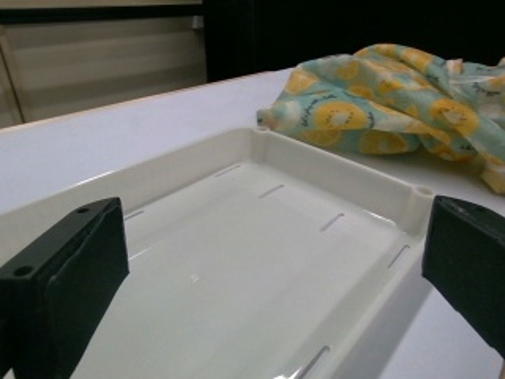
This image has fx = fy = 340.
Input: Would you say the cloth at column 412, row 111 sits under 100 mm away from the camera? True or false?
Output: False
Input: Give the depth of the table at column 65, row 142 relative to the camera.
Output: 385 mm
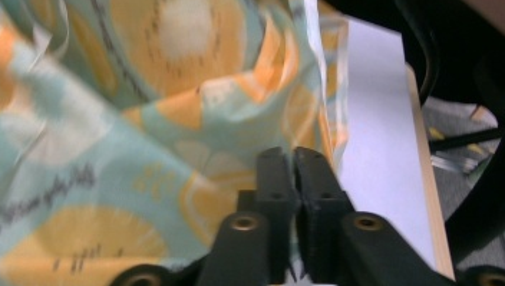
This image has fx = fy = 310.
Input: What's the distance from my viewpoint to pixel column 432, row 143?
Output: 1163 mm
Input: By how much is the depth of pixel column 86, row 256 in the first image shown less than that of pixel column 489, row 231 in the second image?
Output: 292 mm
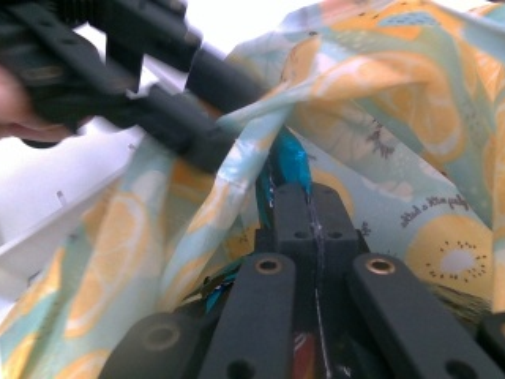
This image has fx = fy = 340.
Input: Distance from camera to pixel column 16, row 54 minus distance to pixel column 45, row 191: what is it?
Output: -139 mm
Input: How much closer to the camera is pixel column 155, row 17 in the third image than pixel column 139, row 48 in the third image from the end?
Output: 1492 mm
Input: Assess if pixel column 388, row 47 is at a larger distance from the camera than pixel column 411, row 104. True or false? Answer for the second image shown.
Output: True
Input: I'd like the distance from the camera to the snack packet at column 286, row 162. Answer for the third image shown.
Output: 138 mm
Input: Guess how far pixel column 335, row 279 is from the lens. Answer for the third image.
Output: 80 mm
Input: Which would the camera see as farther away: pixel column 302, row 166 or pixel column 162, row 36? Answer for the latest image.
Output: Pixel column 162, row 36
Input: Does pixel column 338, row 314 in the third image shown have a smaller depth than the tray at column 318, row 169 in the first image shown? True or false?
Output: True
